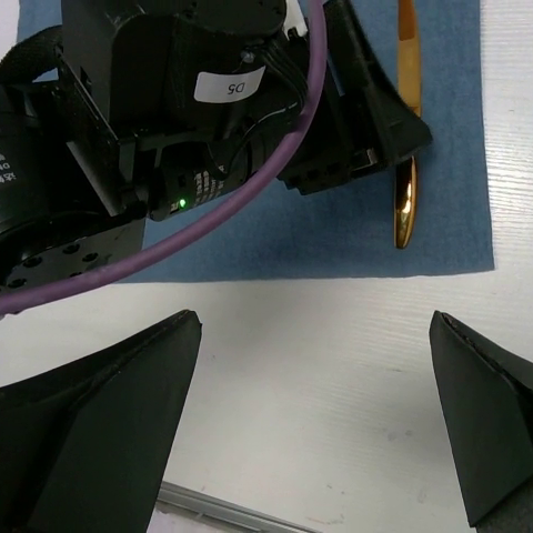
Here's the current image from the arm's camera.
the cloth at <333, 233> lateral displacement (centimetres; count right as positive): +0.6
the gold knife at <410, 47> side relative to gripper (left/right): right
the cloth at <333, 233> camera depth (centimetres): 37.3
